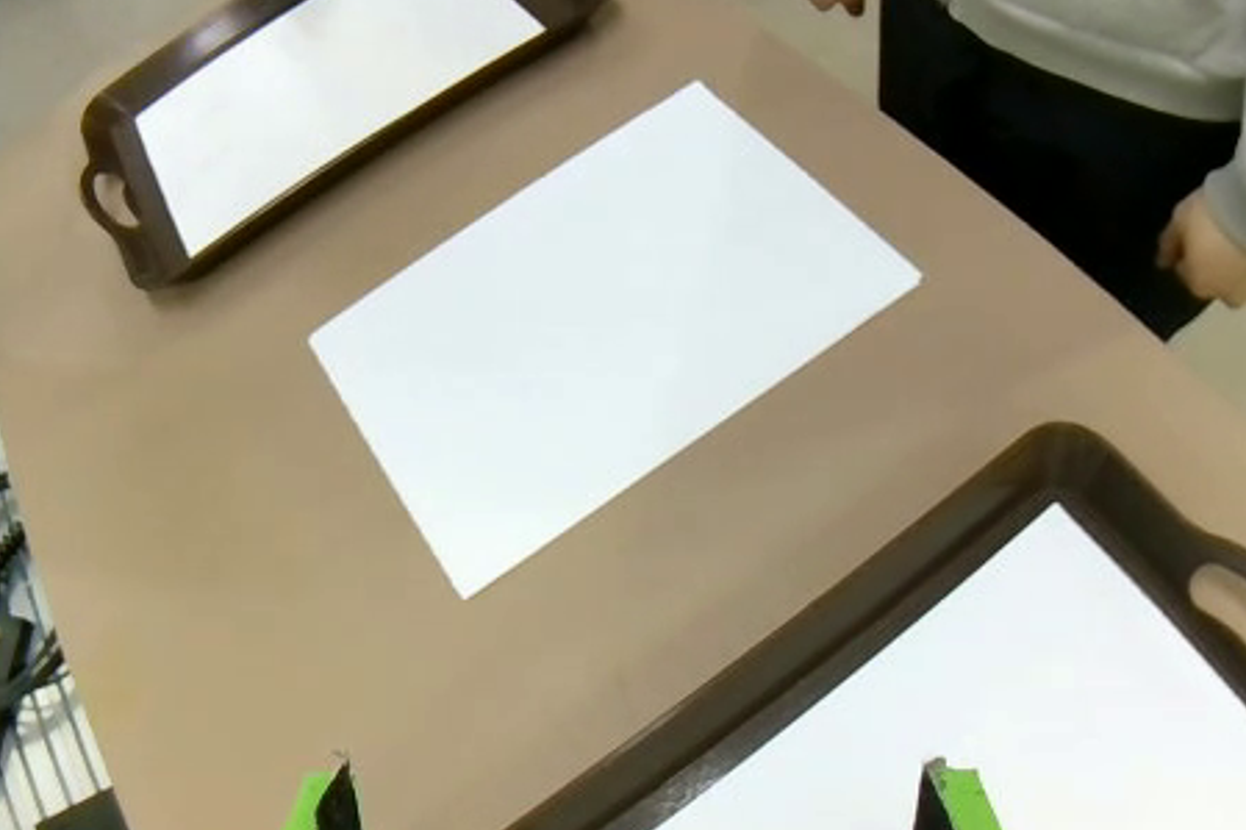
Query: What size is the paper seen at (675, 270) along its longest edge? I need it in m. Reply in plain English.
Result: 0.294m.
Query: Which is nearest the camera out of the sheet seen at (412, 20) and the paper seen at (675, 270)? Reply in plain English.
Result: The paper is closer to the camera.
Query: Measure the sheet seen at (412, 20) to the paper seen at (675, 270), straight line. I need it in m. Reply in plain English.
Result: Roughly 0.342m in a straight line.
